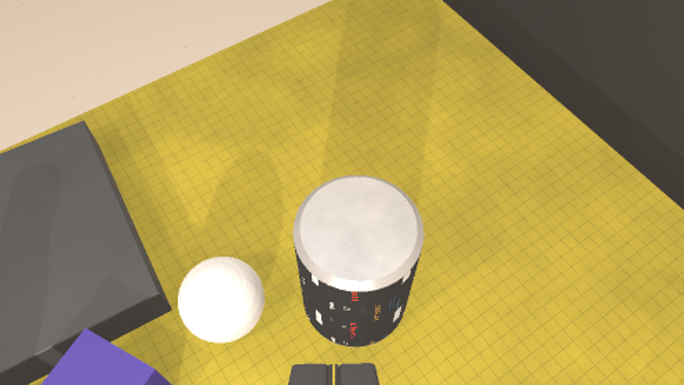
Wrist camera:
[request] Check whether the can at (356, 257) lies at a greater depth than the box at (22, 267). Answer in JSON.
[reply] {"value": false}
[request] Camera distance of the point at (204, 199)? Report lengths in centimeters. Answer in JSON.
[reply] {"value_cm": 45.4}
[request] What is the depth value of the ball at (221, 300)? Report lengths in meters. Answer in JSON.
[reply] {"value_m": 0.352}
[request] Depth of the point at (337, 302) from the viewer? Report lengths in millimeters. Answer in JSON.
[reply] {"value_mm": 321}
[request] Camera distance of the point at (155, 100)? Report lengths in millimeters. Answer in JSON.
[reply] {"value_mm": 508}
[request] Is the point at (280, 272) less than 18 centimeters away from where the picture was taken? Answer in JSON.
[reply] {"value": false}
